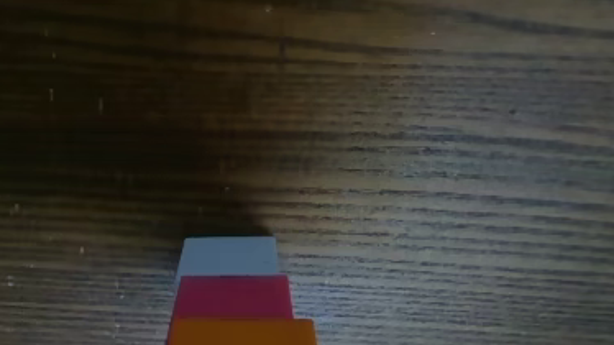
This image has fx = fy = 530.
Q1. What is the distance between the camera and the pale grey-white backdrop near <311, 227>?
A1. I don't see a pale grey-white backdrop.

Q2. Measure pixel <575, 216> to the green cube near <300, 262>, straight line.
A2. I can't answer that: there isn't a green cube in the photo.

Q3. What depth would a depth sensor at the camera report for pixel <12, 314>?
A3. 14.8 centimetres

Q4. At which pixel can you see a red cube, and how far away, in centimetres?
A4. <233, 296>, 10.9 centimetres

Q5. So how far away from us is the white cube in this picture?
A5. 13.8 centimetres

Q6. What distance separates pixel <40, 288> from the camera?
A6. 14.7 centimetres

